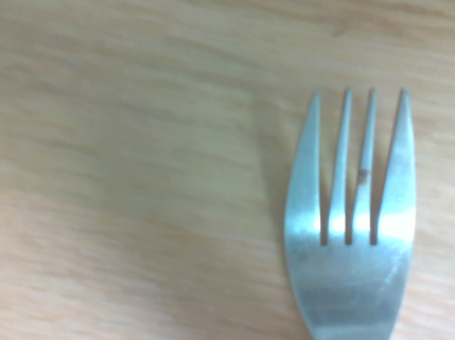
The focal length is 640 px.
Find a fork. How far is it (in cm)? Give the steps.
Location: (348, 279)
Edge pixels: (285, 253), (410, 253)
Size in pixels = 410 - 285 = 125 px
Actual size: about 2.7 cm
Depth = focal length * actual size / size in pixels = 640 * 2.7 / 125 = 13.8 cm
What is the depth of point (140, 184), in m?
0.149
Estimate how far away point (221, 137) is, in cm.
14.8
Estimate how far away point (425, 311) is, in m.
0.147
